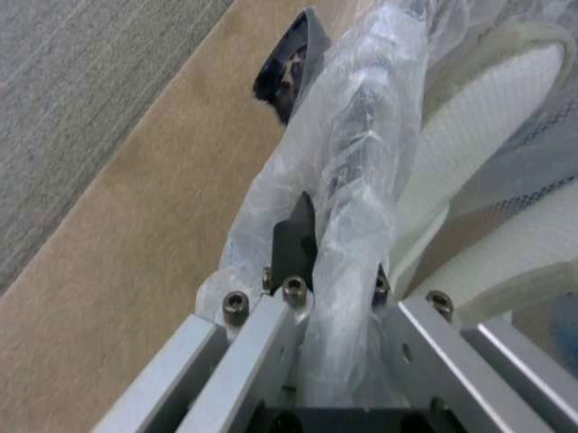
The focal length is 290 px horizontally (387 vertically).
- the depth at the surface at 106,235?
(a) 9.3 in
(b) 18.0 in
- b
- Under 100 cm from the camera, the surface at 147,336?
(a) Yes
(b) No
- a
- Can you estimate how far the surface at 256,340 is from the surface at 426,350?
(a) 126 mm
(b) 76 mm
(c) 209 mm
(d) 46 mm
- d
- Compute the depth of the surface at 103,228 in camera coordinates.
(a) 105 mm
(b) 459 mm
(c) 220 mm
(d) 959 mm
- b
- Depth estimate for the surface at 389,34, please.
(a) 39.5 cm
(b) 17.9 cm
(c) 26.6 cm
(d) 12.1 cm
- d
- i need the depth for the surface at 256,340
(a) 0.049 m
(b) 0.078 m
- b
